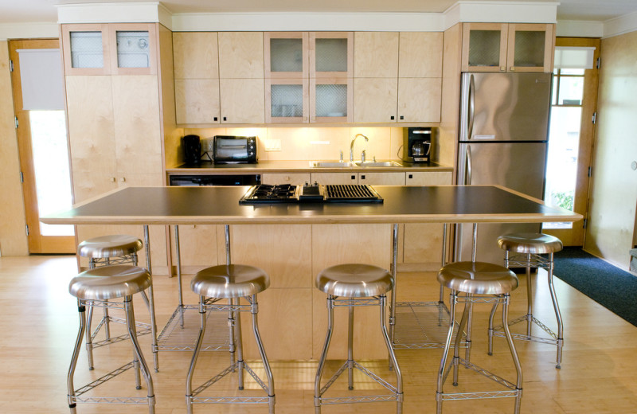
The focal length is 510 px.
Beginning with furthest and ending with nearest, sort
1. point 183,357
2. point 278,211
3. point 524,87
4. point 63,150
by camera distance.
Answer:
point 63,150 → point 524,87 → point 183,357 → point 278,211

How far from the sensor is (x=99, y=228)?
4637 millimetres

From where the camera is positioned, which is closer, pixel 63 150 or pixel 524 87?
pixel 524 87

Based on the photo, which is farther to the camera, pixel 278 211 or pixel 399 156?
pixel 399 156

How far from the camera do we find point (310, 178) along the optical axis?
4684 millimetres

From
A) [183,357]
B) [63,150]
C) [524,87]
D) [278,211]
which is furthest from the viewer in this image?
[63,150]

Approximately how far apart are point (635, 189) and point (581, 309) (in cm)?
157

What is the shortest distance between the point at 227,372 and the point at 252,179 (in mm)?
2298

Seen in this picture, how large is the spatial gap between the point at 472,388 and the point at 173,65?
376cm

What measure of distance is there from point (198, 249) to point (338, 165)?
1.57 meters

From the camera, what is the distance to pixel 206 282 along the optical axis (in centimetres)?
232

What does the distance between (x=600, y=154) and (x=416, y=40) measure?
229cm

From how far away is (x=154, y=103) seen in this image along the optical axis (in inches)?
177

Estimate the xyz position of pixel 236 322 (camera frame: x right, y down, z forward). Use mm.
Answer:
(-422, 595, 2631)

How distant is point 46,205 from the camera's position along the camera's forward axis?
5434 millimetres

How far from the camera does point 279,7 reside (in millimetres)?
4512

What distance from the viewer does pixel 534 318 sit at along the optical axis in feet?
10.8

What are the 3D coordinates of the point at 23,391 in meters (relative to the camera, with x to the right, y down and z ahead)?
(-1.61, 1.01, 2.78)

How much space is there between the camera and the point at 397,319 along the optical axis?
12.0 feet

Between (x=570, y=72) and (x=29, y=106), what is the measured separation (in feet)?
18.3

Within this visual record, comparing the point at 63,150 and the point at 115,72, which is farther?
the point at 63,150

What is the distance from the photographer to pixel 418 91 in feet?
15.9

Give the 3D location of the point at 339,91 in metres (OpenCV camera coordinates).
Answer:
(0.20, -1.09, 4.83)
